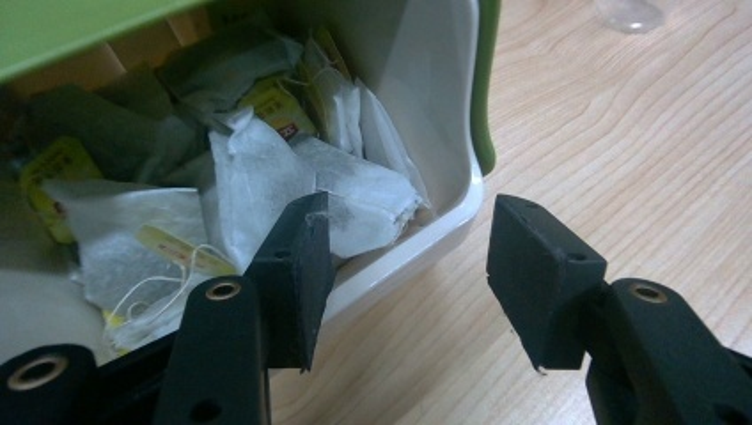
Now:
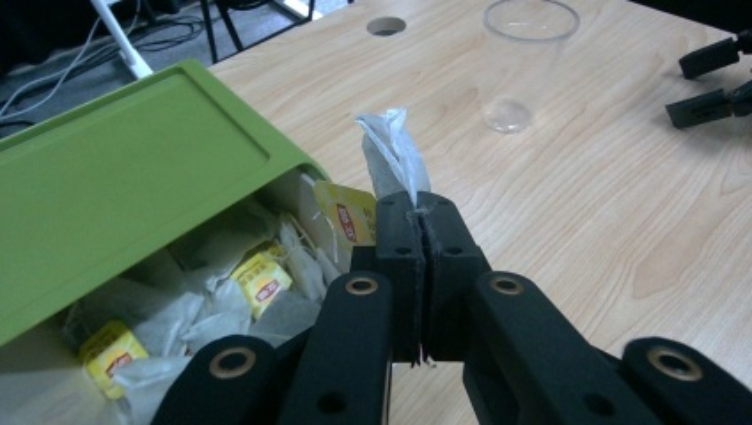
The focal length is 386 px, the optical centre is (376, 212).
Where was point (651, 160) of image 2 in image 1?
out of view
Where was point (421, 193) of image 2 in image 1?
moved
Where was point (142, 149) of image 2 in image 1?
out of view
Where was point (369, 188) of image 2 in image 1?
hidden
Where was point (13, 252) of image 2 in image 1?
out of view
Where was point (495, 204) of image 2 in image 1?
[622, 117]
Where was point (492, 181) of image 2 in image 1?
[614, 89]
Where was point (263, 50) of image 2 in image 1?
out of view
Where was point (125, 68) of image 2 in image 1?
out of view
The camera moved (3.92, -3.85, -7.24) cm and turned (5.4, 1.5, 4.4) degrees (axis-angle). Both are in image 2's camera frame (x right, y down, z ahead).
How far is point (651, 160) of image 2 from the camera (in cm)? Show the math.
In image 1: out of view, so can't triangulate
Depth by eye ≈ 32.1 cm
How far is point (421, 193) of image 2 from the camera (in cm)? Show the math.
In image 1: it moved, so can't triangulate
Depth by eye ≈ 12.2 cm
